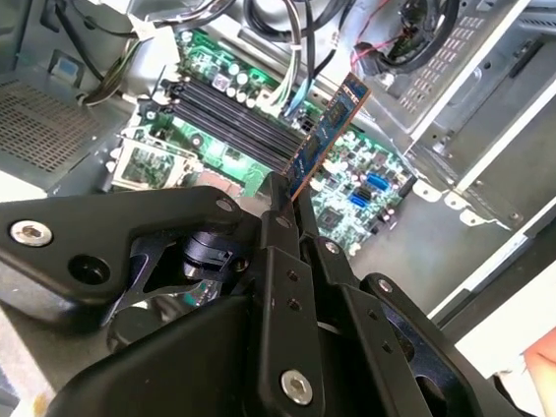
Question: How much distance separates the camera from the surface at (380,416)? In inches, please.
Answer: 2.6 in

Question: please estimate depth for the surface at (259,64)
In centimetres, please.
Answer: 32.2 cm

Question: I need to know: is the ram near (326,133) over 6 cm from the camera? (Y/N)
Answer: Y

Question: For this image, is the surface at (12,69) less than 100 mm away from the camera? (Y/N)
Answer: N

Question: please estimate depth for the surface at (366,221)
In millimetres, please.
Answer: 388 mm

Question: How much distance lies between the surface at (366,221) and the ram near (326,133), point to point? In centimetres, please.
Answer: 25.8 cm

